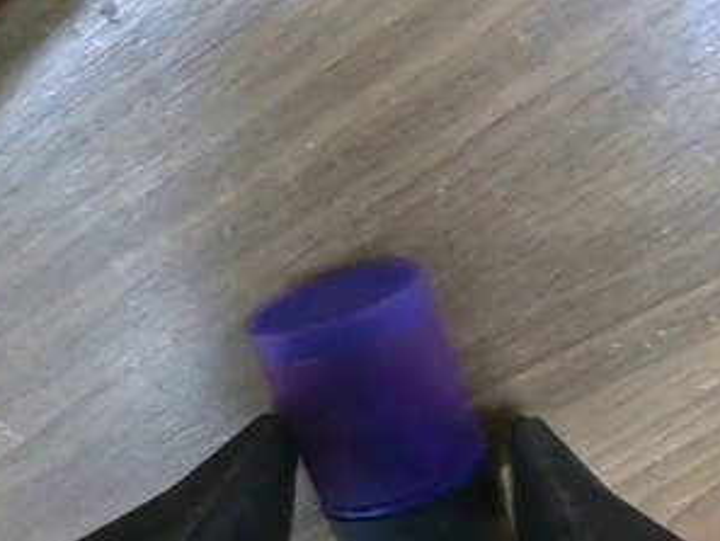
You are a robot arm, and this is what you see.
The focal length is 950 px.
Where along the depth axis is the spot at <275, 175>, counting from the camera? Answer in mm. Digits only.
134
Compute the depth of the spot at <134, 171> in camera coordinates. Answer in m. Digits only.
0.135
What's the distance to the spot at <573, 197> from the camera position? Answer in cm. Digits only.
13.4
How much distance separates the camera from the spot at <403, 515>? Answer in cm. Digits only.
13.6
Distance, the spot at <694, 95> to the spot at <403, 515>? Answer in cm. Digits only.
7.2
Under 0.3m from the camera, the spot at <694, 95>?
yes
